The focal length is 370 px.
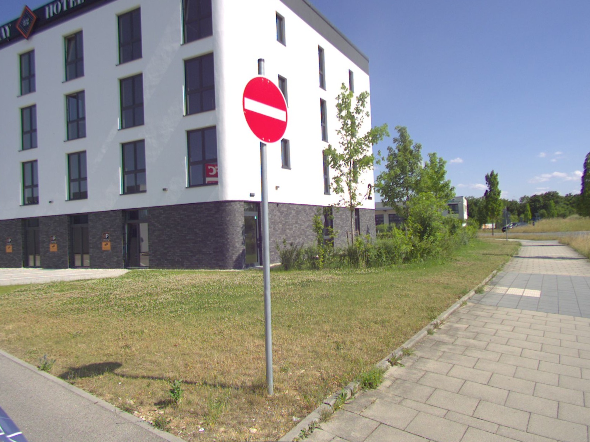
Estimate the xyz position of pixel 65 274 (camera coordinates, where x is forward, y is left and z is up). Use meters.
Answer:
(16.88, 10.85, -2.49)

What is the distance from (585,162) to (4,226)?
37.4m

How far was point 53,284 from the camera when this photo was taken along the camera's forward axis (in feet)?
42.0

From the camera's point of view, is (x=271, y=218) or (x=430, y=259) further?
(x=271, y=218)

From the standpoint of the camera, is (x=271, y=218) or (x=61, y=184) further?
(x=61, y=184)

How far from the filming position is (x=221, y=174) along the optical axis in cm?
1550

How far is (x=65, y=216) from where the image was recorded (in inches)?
758

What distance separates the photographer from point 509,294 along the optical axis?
775 cm

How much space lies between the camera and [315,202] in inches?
834

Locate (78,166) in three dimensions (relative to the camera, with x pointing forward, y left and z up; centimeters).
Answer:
(1918, 1163, 285)

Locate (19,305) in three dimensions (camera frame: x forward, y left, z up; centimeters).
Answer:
(863, 671, -200)

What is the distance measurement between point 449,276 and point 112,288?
9813 millimetres

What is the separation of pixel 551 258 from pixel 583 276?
263 inches

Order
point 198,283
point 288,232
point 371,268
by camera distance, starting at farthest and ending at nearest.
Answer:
point 288,232, point 371,268, point 198,283

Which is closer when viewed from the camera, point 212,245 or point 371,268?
point 371,268

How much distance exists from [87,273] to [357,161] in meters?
13.5

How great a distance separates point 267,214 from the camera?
56.4 feet

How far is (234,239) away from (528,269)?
1060 cm

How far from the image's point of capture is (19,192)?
2094cm

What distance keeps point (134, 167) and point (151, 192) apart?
5.88ft

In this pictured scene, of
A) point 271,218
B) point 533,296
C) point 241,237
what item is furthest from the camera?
point 271,218

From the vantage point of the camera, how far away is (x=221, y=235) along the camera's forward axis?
15463 mm

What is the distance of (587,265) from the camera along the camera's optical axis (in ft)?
43.8
